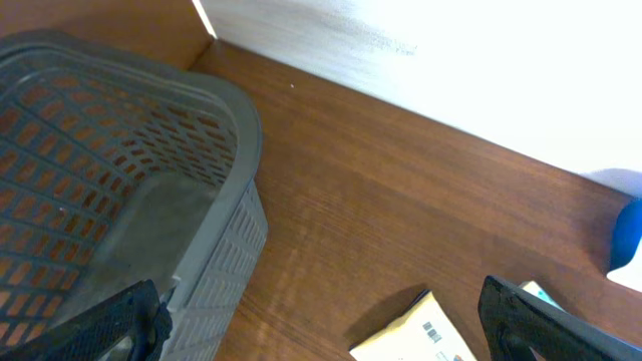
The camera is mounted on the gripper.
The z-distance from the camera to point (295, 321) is 0.462 meters.
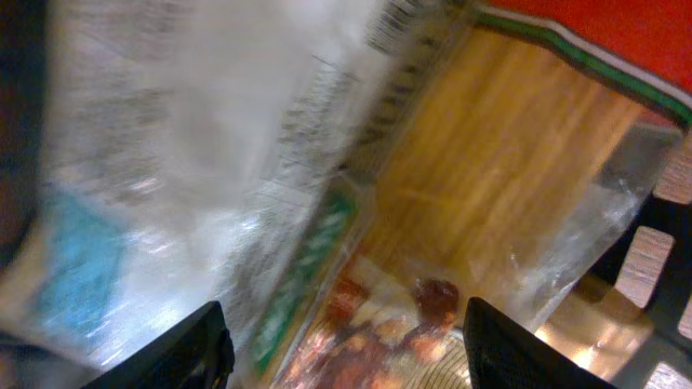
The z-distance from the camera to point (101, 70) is 0.146 meters.
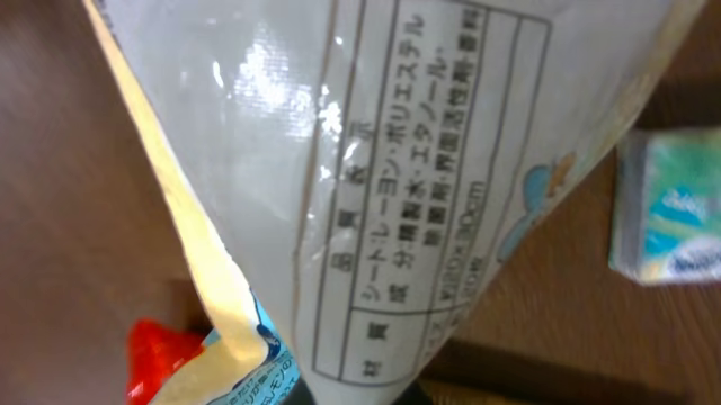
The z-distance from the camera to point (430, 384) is 0.218 meters.
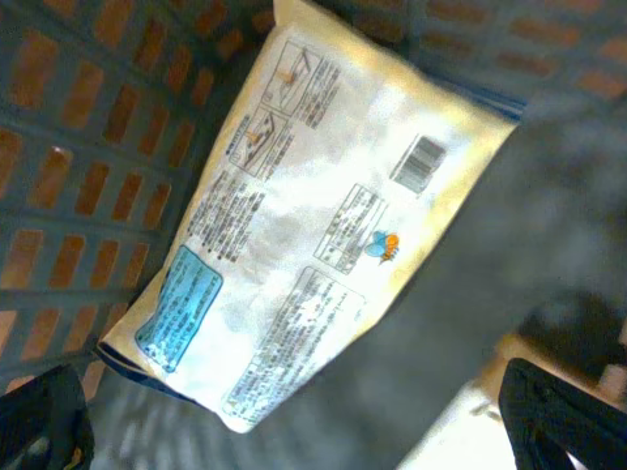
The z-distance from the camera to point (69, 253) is 0.198 meters.
